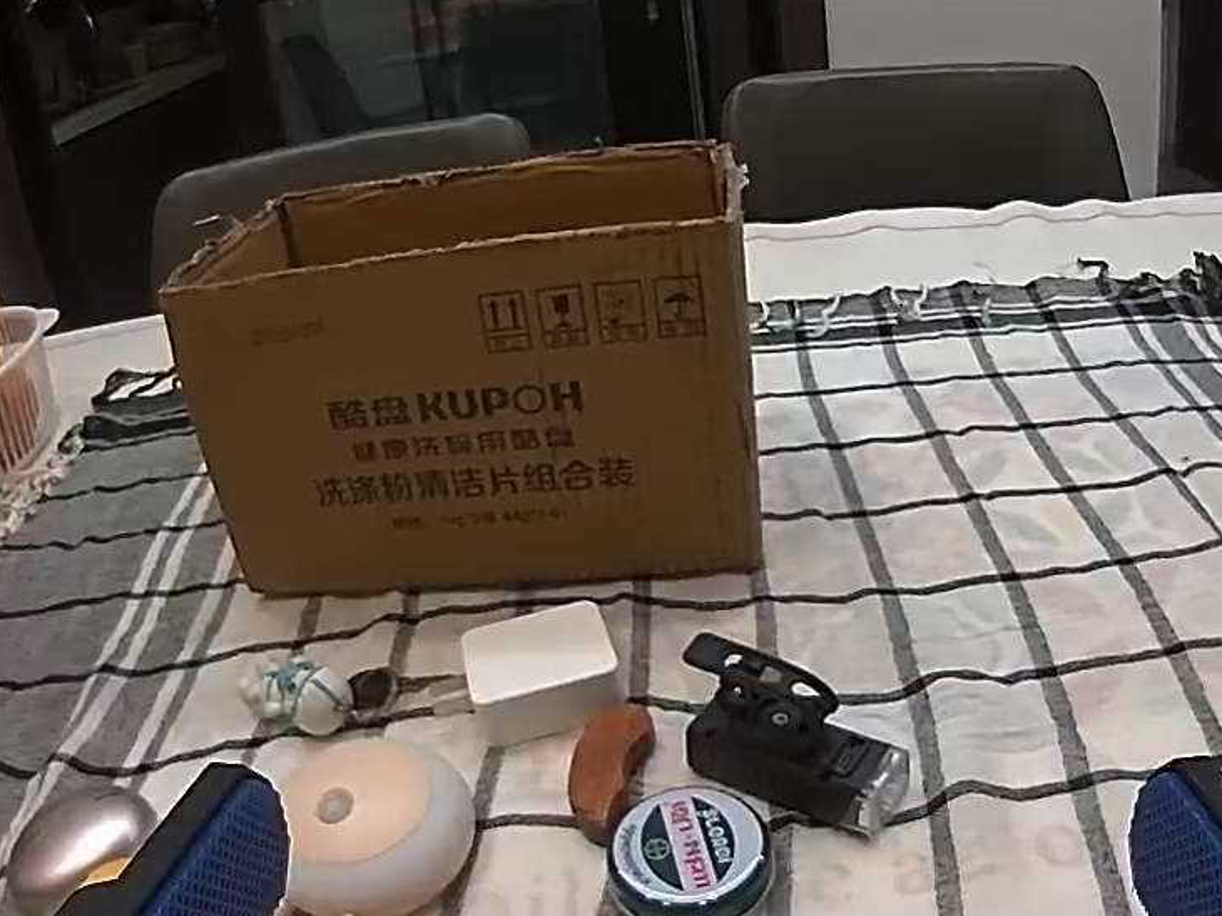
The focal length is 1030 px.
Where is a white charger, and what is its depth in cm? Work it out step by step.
Location: (537, 667)
Edges: (469, 693), (617, 656)
Size in pixels = √((617 − 469)² + (693 − 656)²) = 153 px
Actual size ≈ 5.5 cm
Distance from the camera = focal length × actual size / size in pixels = 1030 × 5.5 / 153 = 37.0 cm
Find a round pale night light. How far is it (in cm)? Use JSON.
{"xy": [378, 823], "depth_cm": 29.0}
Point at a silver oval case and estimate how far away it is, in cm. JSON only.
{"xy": [82, 848], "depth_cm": 28.7}
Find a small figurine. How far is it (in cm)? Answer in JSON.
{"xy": [300, 689], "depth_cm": 35.7}
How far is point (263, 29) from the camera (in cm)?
153.9
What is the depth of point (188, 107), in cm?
236.0
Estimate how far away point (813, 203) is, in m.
0.88
